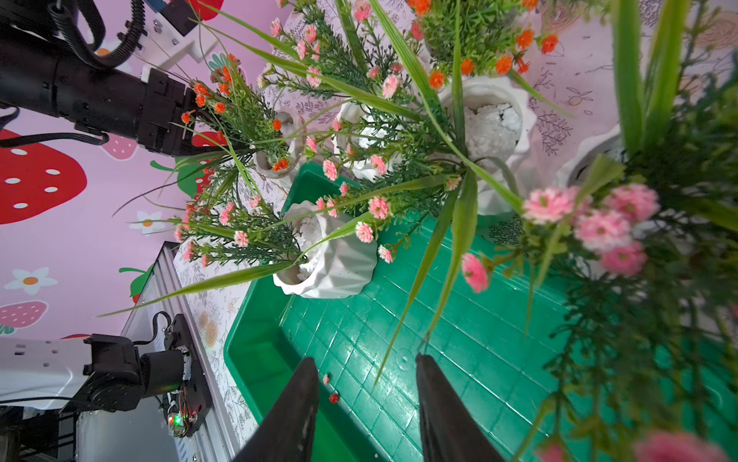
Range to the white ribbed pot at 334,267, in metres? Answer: 0.241 metres
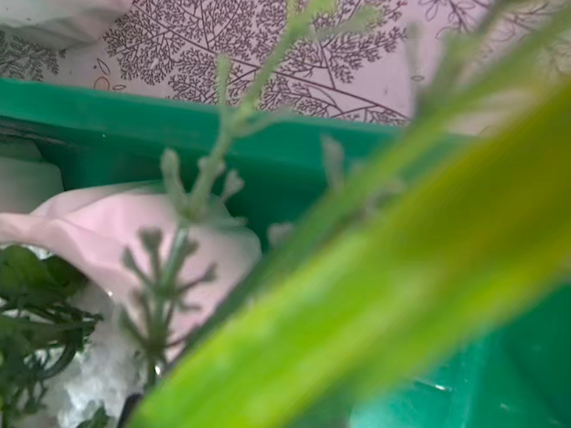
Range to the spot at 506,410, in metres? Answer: 0.166 metres
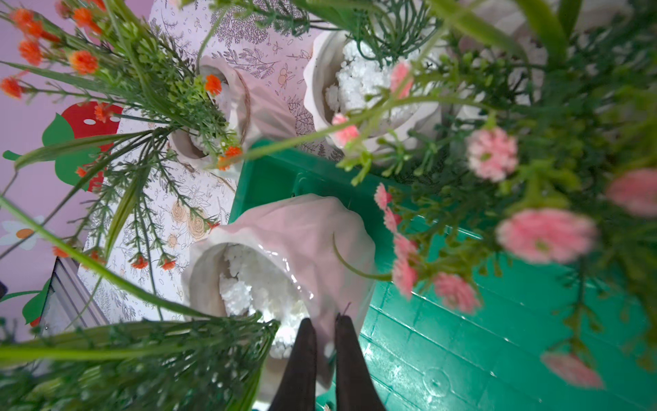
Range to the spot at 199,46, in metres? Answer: 0.310 metres
